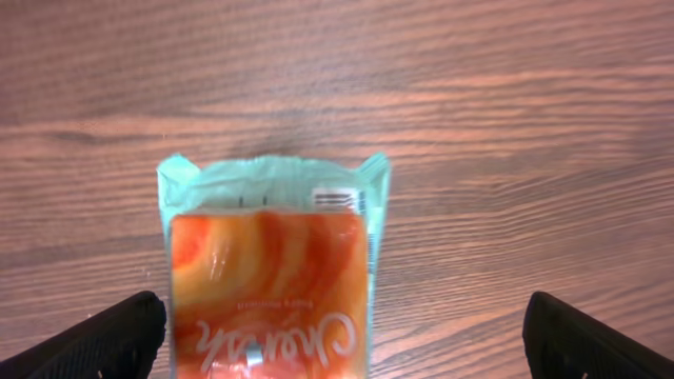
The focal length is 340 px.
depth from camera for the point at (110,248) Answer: Looking through the camera, the point at (110,248) is about 20.6 centimetres away.
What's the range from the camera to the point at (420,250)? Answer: The distance from the camera to the point at (420,250) is 23.1 centimetres.
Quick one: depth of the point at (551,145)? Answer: The camera is separated from the point at (551,145) by 23.6 centimetres.
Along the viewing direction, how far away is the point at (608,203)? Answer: In this image, the depth of the point at (608,203) is roughly 24.5 centimetres.
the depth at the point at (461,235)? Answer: From the viewpoint of this photo, the point at (461,235) is 23.3 centimetres away.
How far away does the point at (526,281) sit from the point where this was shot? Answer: The depth at the point at (526,281) is 24.2 centimetres.
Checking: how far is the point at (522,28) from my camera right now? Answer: The distance between the lens and the point at (522,28) is 22.7 centimetres.
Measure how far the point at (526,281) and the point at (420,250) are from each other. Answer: The point at (526,281) and the point at (420,250) are 8.3 centimetres apart.
